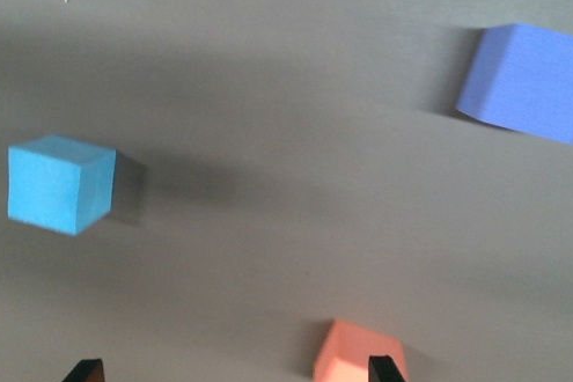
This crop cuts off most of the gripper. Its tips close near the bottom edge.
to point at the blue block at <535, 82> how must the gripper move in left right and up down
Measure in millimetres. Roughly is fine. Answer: right 176 mm and up 120 mm
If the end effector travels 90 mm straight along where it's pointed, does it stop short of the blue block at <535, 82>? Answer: yes
